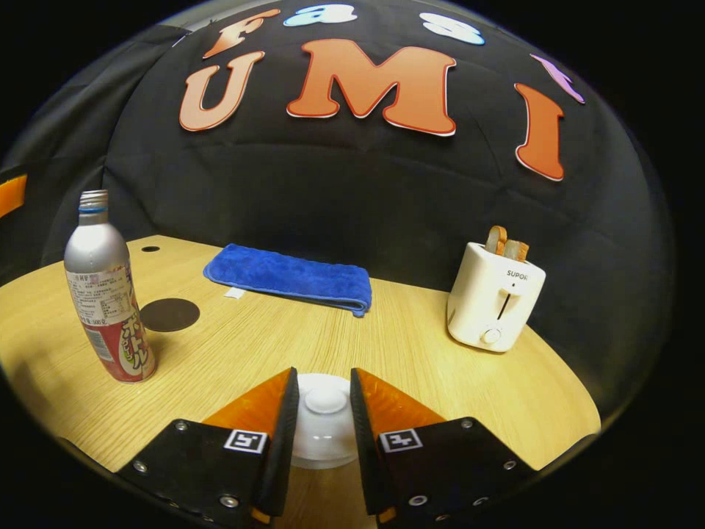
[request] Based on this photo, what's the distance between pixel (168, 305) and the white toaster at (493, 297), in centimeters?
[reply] Approximately 49.8 centimeters.
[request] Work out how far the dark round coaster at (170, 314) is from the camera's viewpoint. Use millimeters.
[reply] Approximately 261 millimeters.
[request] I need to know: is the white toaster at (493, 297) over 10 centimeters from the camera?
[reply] Yep.
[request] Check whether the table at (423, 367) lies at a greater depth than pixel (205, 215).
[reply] Nope.
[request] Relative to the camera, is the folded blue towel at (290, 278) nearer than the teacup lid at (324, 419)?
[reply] Nope.
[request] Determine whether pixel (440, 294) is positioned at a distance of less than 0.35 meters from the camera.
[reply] Nope.
